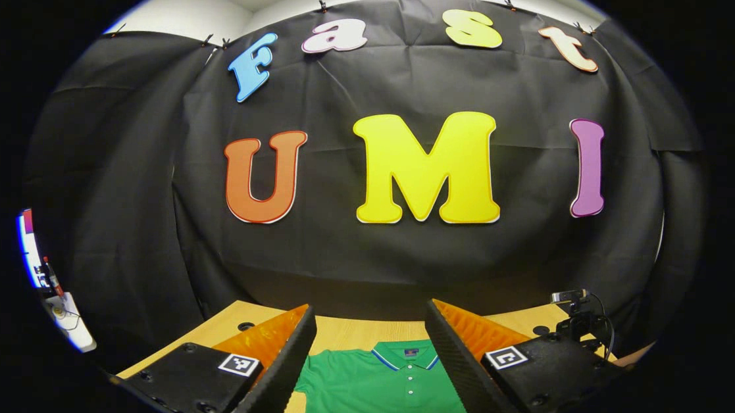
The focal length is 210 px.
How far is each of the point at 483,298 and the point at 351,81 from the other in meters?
0.734

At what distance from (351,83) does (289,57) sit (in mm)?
264

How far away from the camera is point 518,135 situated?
14.50 inches

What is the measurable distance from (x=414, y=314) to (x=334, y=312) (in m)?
0.221

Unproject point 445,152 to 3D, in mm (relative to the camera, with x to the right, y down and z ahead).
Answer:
(166, -129, 411)

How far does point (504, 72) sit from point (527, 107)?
12.6 centimetres

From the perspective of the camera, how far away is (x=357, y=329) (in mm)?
485

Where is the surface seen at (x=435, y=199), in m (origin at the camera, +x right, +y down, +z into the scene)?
(0.144, -0.016, 0.427)

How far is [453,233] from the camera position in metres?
0.430

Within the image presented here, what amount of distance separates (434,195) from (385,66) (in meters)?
0.387

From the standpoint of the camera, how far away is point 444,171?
416 mm

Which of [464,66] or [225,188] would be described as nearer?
[464,66]

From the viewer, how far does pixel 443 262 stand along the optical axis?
44.2 centimetres

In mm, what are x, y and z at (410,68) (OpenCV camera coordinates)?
(106, -387, 409)

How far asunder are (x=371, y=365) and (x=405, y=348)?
9.7 centimetres

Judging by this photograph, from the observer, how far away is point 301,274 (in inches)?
19.87

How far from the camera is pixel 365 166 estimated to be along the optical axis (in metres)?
0.457

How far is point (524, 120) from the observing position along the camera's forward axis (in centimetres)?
35.8

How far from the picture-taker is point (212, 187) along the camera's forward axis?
51.7 cm
